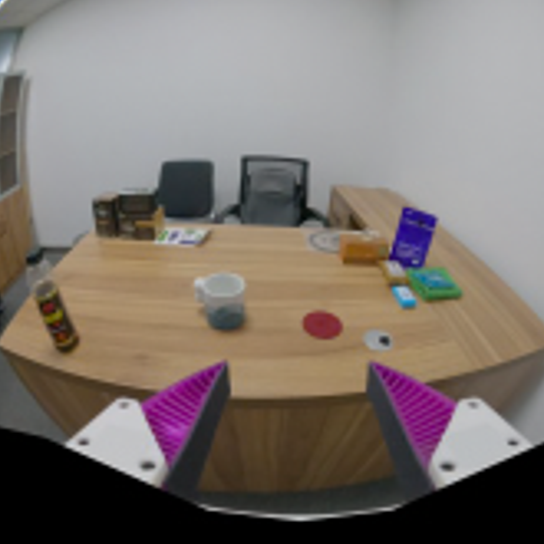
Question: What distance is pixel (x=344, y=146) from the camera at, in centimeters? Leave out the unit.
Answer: 197.1

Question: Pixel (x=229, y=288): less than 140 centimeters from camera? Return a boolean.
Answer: True

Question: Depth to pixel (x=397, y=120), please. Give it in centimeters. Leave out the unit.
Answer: 169.3

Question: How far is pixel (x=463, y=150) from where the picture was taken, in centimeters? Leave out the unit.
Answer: 108.4

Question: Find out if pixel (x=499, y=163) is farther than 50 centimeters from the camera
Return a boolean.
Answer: True

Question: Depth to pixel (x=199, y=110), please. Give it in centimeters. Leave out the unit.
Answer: 178.0

